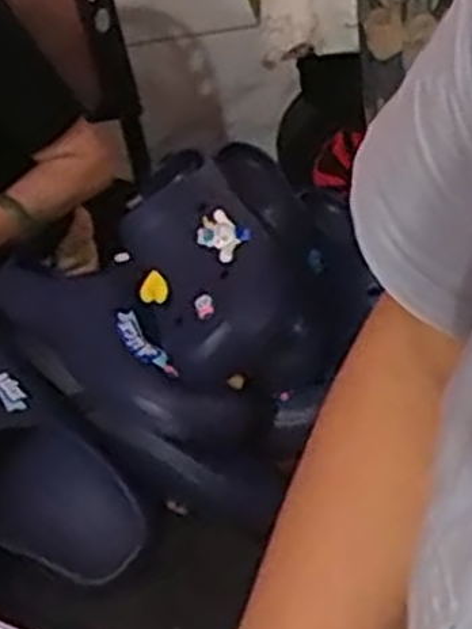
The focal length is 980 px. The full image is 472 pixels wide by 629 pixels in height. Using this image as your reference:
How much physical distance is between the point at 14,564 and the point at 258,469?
8.95 inches

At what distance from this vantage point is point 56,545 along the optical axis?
833 millimetres

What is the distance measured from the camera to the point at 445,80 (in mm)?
301

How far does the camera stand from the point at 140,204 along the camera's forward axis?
0.85 meters

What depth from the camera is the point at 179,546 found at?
2.888 ft

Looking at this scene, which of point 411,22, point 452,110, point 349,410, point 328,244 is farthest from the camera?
point 328,244

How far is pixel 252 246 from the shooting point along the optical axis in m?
0.86

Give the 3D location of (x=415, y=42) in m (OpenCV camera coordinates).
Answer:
(0.154, -0.235, 0.824)

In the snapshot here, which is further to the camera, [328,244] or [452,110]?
[328,244]

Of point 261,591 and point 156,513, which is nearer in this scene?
point 261,591

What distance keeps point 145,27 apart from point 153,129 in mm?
224

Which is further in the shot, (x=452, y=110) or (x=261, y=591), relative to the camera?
(x=261, y=591)

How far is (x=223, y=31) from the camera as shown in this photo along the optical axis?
1968mm

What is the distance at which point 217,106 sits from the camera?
2105 mm

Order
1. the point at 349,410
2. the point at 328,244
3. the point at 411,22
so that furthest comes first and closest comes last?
1. the point at 328,244
2. the point at 411,22
3. the point at 349,410

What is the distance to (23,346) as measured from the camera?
0.92 meters

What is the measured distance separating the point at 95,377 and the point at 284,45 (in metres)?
0.55

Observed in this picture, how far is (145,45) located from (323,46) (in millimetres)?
694

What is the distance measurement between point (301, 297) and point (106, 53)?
2.480ft

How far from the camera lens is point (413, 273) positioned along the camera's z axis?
0.34 metres

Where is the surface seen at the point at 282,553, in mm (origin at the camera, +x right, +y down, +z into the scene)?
(21, 104, 437)

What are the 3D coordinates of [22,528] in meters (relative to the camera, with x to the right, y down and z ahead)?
(-0.169, 0.170, 0.824)

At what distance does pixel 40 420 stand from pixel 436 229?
572mm
